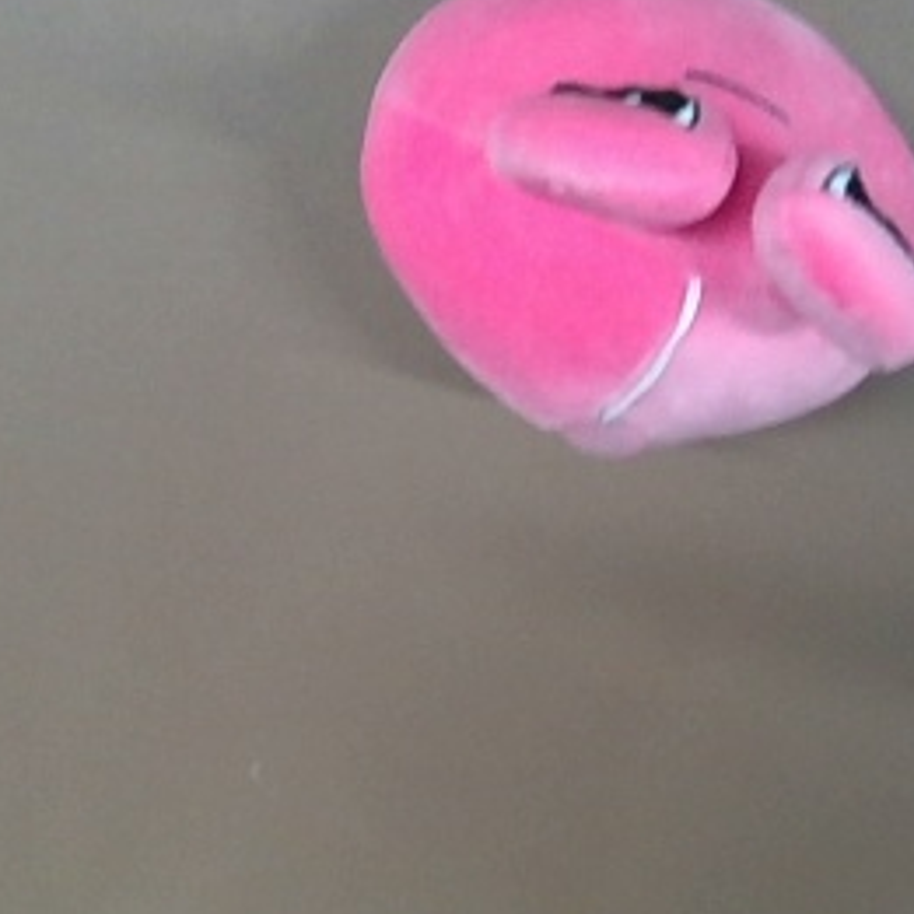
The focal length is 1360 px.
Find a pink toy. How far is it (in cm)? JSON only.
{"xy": [649, 208], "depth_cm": 32.8}
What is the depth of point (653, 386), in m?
0.40
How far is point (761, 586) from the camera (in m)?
0.55
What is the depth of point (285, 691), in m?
0.58
